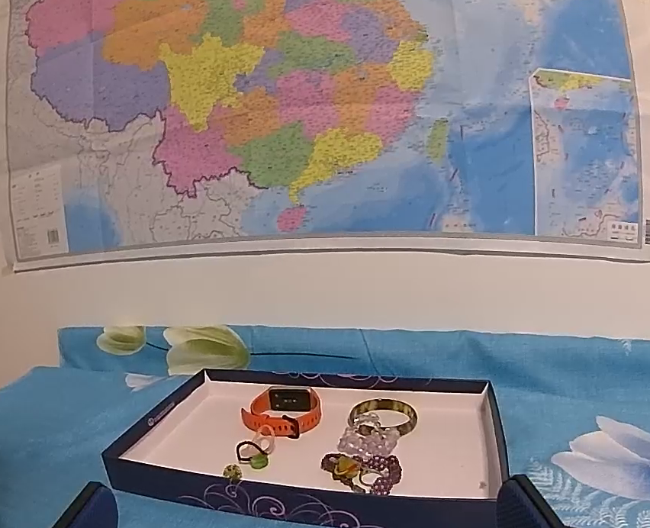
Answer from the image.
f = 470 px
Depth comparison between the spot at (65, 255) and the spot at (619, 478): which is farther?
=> The spot at (65, 255)
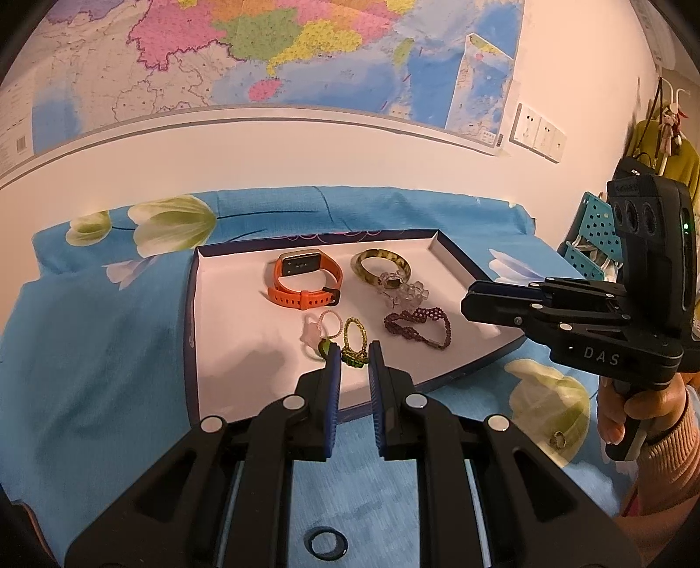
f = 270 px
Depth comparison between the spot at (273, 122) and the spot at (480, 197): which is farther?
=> The spot at (480, 197)
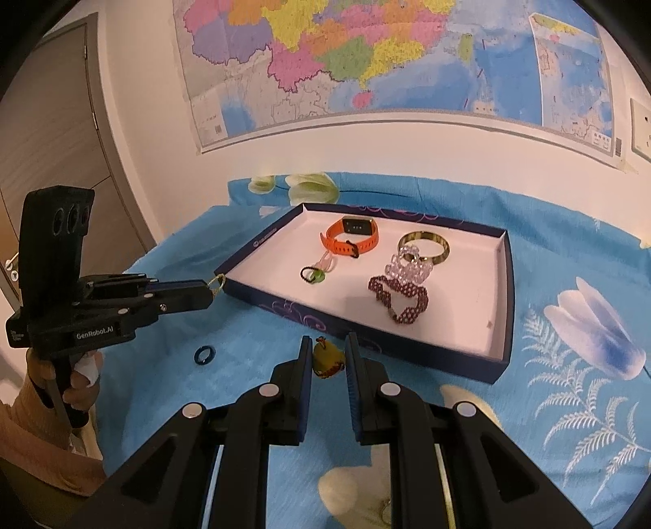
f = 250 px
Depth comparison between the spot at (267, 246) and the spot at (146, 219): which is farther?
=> The spot at (146, 219)
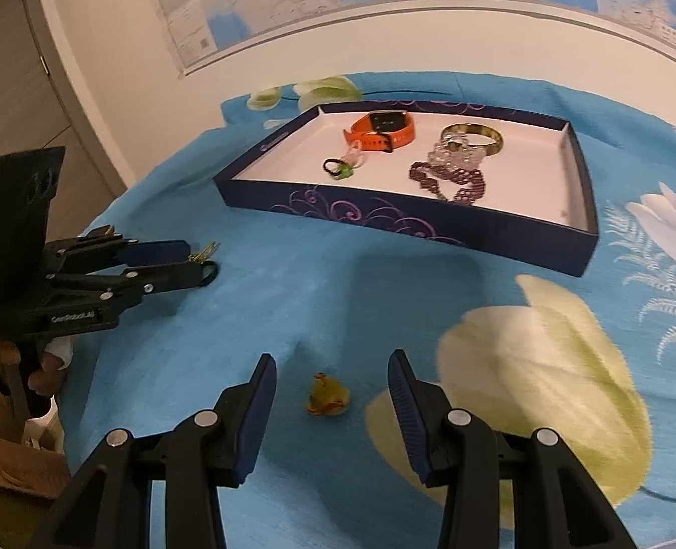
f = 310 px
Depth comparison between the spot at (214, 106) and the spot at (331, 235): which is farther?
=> The spot at (214, 106)
